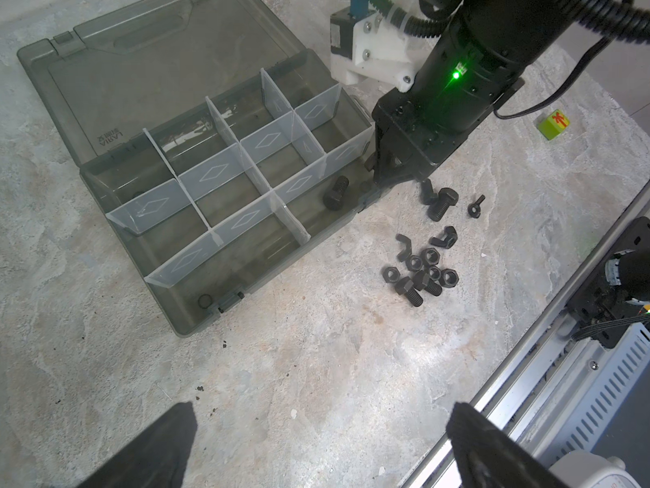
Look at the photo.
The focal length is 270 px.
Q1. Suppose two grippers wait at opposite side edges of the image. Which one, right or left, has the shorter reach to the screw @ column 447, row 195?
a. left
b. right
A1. b

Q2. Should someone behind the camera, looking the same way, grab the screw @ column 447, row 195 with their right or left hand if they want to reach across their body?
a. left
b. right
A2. a

